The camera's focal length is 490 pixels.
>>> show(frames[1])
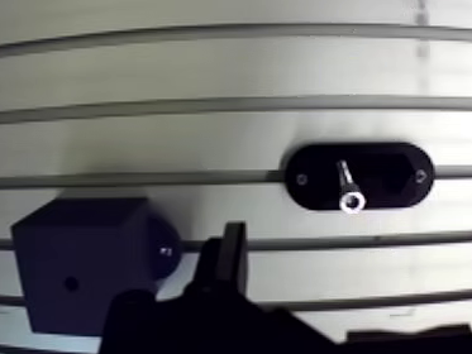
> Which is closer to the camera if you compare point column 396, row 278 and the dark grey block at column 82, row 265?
dark grey block at column 82, row 265
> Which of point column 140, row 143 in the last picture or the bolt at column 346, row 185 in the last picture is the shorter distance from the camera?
bolt at column 346, row 185 in the last picture
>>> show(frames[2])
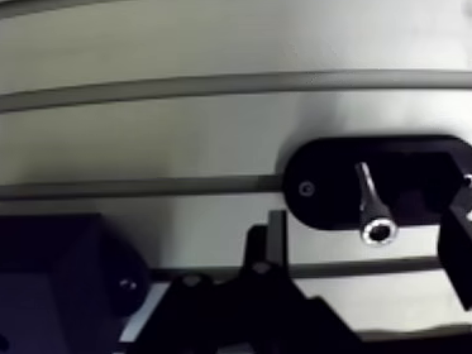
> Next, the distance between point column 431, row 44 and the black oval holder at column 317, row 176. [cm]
8.6
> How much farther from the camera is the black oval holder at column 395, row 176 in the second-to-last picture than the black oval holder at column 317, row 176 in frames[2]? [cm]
7.4
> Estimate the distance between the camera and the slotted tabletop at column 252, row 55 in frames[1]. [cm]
31.8
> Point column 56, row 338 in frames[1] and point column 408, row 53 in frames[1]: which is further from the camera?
point column 56, row 338 in frames[1]
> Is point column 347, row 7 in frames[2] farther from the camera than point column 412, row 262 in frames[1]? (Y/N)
N
